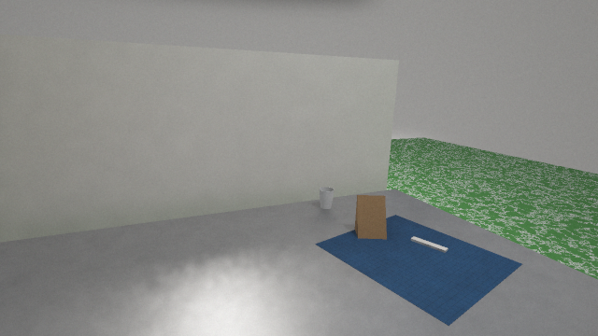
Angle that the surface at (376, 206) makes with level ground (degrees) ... 60
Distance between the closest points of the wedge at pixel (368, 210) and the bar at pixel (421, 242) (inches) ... 3
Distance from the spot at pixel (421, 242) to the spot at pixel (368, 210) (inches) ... 7
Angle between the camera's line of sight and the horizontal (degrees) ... 15
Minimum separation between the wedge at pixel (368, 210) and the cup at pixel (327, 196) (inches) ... 7
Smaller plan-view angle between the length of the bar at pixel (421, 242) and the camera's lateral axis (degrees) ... 44
